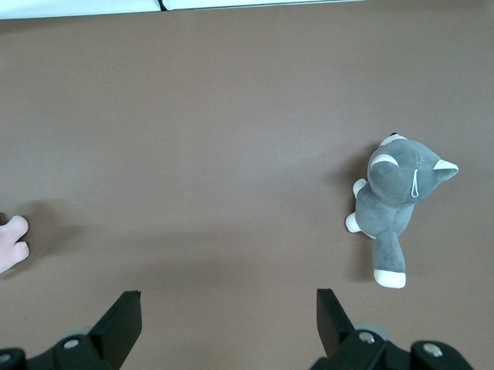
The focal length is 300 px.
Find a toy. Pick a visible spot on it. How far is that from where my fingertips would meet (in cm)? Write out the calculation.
Where the fingertips would meet: pixel (229, 294), depth: about 16.4 cm
Toy: pixel (14, 250), depth: about 59.3 cm
Forward = object depth - fingertip depth = 59.3 - 16.4 = 42.9 cm
Right of the fingertips: about -46.0 cm
Down from the fingertips: about 7.0 cm
Total distance = sqrt(forward^2 + right^2 + down^2) = sqrt(42.9^2 + (-46.0)^2 + 7.0^2) = 63.3 cm
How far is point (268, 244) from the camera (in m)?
0.628
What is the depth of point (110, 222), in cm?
62.7
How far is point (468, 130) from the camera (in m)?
0.622
